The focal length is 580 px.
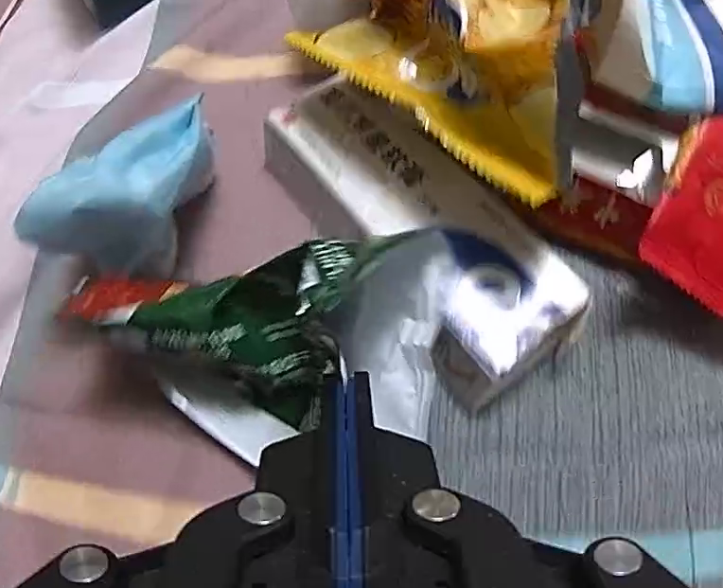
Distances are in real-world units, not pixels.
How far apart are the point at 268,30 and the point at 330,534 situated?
0.259 m

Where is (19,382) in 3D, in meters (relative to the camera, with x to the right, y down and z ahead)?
(-0.135, 0.038, 0.201)

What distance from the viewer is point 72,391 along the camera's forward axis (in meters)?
0.197

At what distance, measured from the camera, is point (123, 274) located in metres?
0.188

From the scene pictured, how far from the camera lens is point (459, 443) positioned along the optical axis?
0.175 m

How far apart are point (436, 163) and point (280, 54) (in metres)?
0.117

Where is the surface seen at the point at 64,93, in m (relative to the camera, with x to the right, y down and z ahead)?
(-0.160, -0.105, 0.270)

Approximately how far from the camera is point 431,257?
179 millimetres

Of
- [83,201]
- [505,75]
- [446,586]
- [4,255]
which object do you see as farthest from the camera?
[4,255]

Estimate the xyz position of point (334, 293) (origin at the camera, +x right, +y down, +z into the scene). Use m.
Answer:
(-0.007, 0.000, 0.149)

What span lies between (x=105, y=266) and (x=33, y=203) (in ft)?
0.109

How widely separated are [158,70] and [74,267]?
107 millimetres

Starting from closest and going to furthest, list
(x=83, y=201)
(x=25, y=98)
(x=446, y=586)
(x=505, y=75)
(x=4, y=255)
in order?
(x=446, y=586)
(x=505, y=75)
(x=83, y=201)
(x=4, y=255)
(x=25, y=98)

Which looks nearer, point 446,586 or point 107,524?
point 446,586

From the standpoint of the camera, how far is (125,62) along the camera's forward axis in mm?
274

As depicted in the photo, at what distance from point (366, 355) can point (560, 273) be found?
65 mm

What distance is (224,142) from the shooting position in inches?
9.51

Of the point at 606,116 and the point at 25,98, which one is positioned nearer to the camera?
the point at 606,116

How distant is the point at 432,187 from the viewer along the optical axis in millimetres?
193

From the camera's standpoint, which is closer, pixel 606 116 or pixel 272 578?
pixel 272 578

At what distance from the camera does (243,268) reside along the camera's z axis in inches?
8.35

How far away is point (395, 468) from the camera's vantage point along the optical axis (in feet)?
0.313

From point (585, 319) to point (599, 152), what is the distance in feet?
0.187
